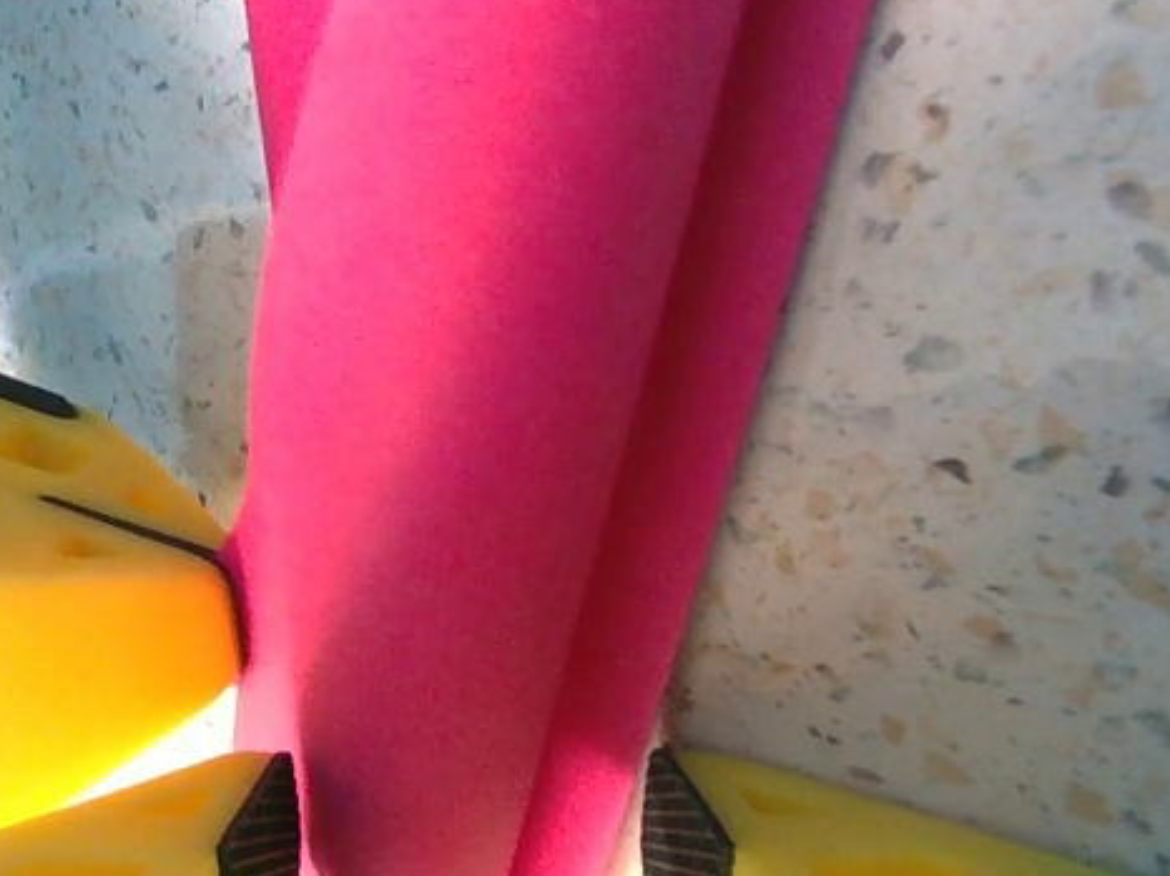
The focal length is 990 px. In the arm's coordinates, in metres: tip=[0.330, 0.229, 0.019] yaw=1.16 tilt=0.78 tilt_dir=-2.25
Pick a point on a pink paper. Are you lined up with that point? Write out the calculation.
Pink paper: at (485, 164)
Where the gripper would land if it went straight down: (472, 801)
Gap right in the image ≈ 0.005 m
Gap up in the image ≈ 0.058 m
Image right, in the arm's axes = (cos(yaw), sin(yaw)) = (cos(1.16), sin(1.16)) = (0.399, 0.917)
Image up, in the arm's axes = (-sin(yaw), cos(yaw)) = (-0.917, 0.399)
Move = gap right × image right + gap up × image up = 0.005 × (0.399, 0.917) + 0.058 × (-0.917, 0.399) = (-0.051, 0.028) m
New position = tip + move = (0.330, 0.229) + (-0.051, 0.028) = (0.279, 0.257) m
Distance to move = √((-0.051)² + 0.028²) = 0.058 m
Lined up (within 0.02 m)? 0.058 ≥ 0.02, so no
